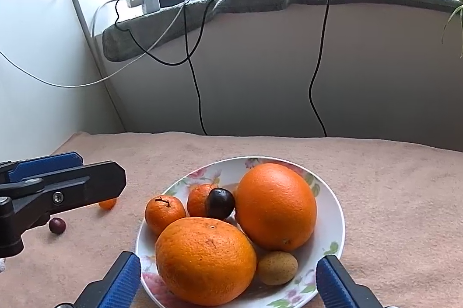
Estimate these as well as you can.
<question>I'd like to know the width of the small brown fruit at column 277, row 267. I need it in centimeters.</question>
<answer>Roughly 3.0 centimeters</answer>
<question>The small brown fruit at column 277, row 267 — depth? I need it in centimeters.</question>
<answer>Roughly 18.3 centimeters</answer>
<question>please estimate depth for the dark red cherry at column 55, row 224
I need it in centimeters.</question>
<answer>Roughly 30.4 centimeters</answer>
